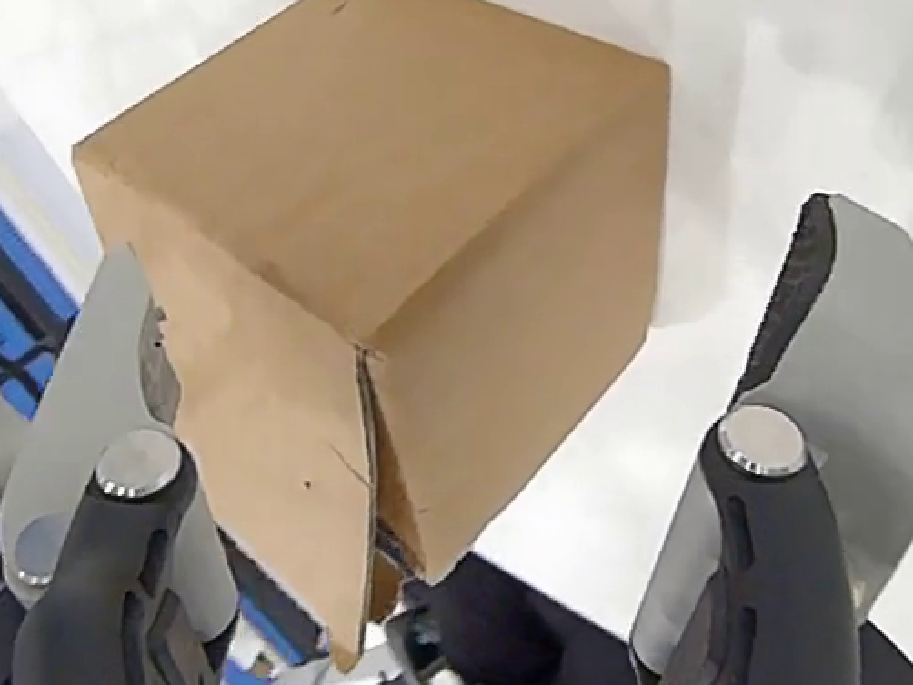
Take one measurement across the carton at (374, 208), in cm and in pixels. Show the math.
Real size ≈ 10.5 cm
Endpoints: (236, 42), (564, 438)
Size in pixels = √((564 − 236)² + (438 − 42)²) = 514 px
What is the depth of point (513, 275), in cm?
14.2
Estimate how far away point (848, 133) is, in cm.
14.0
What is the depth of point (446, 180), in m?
0.140
